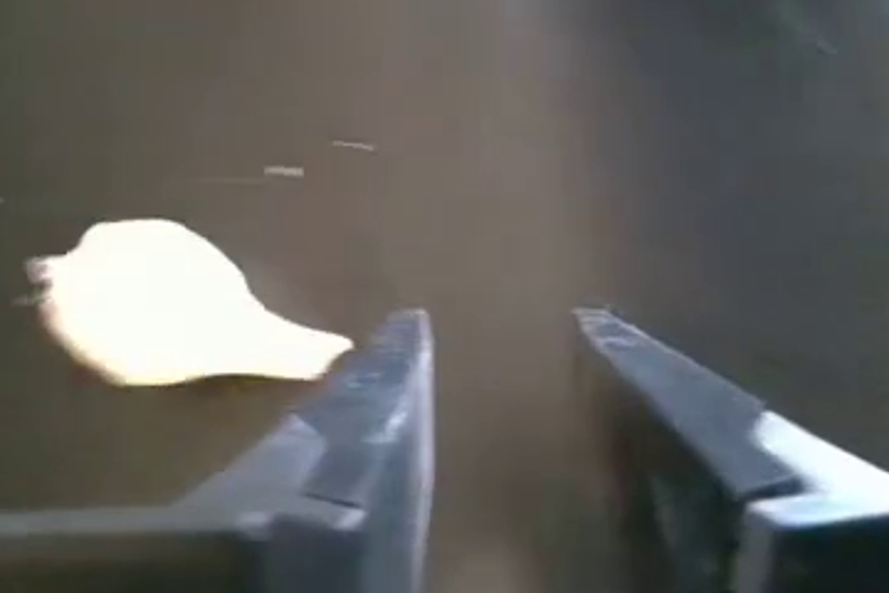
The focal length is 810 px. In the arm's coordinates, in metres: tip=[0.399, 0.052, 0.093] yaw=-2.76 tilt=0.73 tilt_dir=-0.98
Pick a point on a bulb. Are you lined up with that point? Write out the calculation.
Bulb: pixel (164, 305)
Going straight down, the gripper lands at: (549, 414)
Gap right in the image: about -0.090 m
Gap up in the image: about 0.023 m
Image right, in the arm's axes = (cos(yaw), sin(yaw)) = (cos(-2.76), sin(-2.76)) = (-0.928, -0.372)
Image up, in the arm's axes = (-sin(yaw), cos(yaw)) = (0.372, -0.928)
Move = gap right * image right + gap up * image up = -0.090 * (-0.928, -0.372) + 0.023 * (0.372, -0.928) = (0.092, 0.012) m
Target = tip + move = (0.399, 0.052) + (0.092, 0.012) = (0.491, 0.064) m
Distance to move = sqrt(0.092^2 + 0.012^2) = 0.093 m
Lined up (within 0.02 m)? 0.093 >= 0.02, so no
